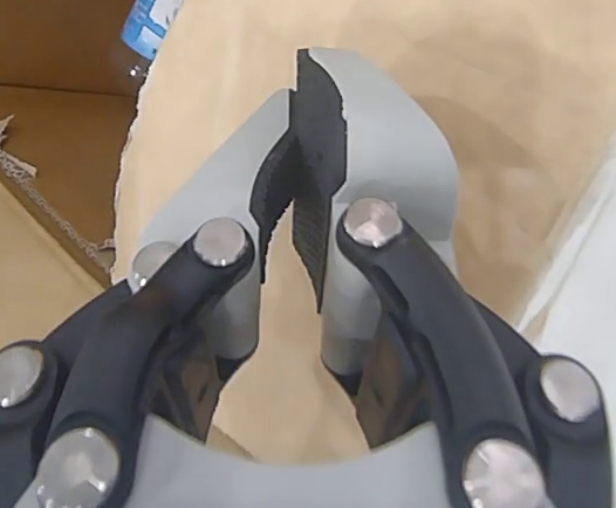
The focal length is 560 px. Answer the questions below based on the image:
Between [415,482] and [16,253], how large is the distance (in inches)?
7.66

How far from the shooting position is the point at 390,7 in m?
0.128

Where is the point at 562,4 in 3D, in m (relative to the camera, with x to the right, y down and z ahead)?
(0.053, -0.051, 0.108)

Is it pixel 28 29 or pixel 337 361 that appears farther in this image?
pixel 28 29

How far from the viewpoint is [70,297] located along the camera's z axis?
0.655 feet

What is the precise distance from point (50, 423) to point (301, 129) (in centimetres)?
6.8

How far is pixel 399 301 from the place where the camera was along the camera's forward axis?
8.1 centimetres

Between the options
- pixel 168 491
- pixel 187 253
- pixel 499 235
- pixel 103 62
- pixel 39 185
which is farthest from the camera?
pixel 103 62

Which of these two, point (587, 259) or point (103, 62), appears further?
point (103, 62)

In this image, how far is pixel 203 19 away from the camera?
15.7cm

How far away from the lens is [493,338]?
0.082m

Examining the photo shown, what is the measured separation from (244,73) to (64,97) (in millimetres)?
220

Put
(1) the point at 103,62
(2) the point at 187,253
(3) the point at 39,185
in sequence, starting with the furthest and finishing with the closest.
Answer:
(1) the point at 103,62 > (3) the point at 39,185 > (2) the point at 187,253

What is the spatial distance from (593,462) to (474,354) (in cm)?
1.7

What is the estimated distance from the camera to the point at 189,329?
82mm

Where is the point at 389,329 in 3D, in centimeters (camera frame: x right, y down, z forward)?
(1.1, 1.0, 8.4)

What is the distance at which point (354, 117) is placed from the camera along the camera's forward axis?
96 millimetres

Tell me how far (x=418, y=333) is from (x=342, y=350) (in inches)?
0.95

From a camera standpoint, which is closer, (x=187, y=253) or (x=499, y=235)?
(x=187, y=253)

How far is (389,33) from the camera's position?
129 mm

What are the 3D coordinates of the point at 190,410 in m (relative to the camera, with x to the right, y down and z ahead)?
(-0.017, 0.022, 0.088)

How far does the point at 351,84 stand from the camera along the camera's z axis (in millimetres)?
102

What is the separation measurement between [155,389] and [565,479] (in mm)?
49
